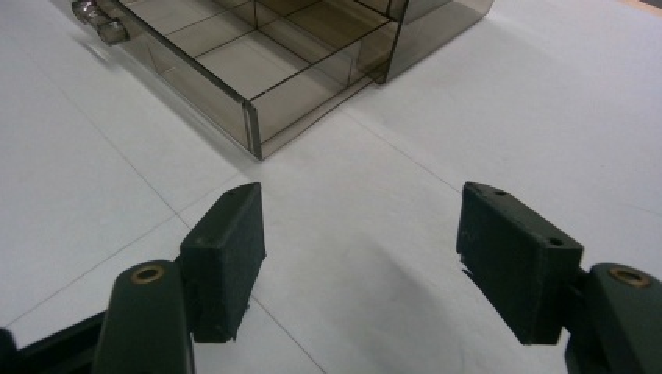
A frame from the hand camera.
* **distant one of point (83, 130), point (453, 61):** point (453, 61)
* **lens-to-point (241, 237) distance (m):** 0.08
* **point (191, 170) z-depth (m):** 0.14
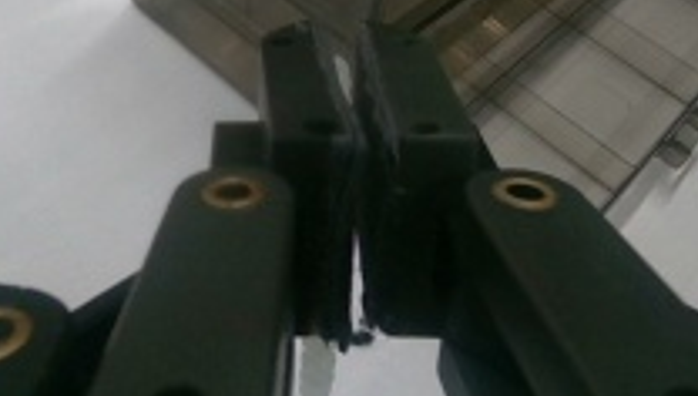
* **distant one of point (45, 219), point (508, 203):** point (45, 219)
* **lens-to-point (229, 323) distance (m):** 0.06
* **point (139, 92) z-depth (m):** 0.30
